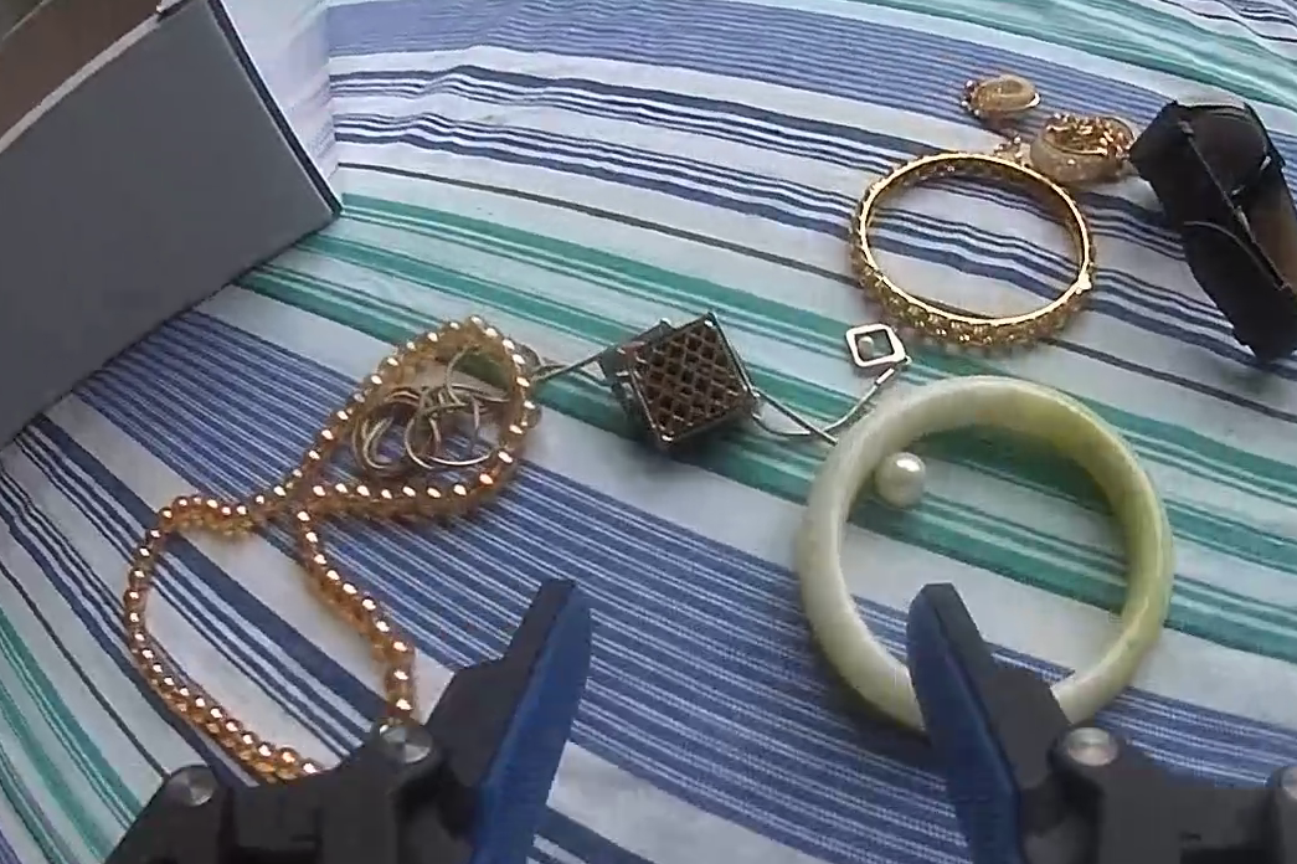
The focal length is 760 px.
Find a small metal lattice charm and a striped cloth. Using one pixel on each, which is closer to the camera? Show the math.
Small metal lattice charm: pixel (678, 379), depth ≈ 17.0 cm
Striped cloth: pixel (629, 76), depth ≈ 25.6 cm
Comparison: 17.0 < 25.6
Closer to the camera: small metal lattice charm
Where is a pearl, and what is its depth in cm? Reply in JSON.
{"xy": [897, 479], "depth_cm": 15.7}
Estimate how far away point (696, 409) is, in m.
0.169
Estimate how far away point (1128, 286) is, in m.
0.184
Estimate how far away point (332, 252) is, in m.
0.228
